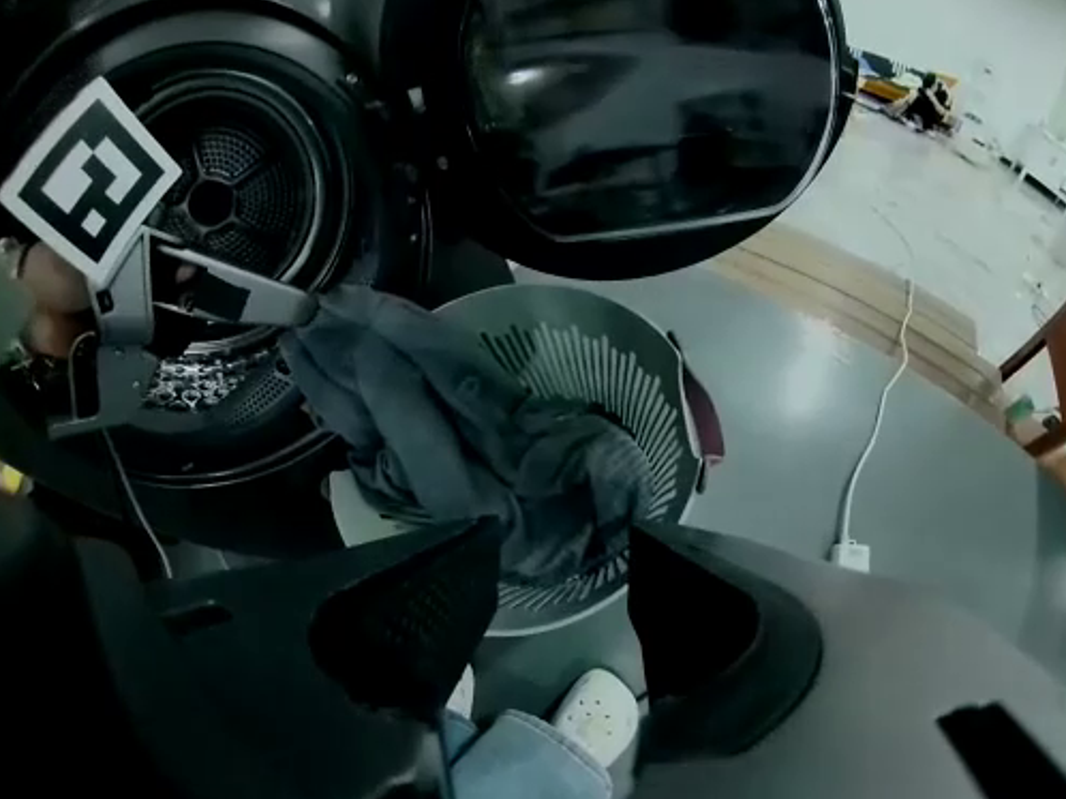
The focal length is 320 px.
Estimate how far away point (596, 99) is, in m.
0.226
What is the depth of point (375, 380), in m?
0.278
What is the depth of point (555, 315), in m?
0.379
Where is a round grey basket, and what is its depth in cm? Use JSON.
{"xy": [570, 343], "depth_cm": 41.6}
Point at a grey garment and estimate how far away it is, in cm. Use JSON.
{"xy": [446, 435], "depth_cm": 32.4}
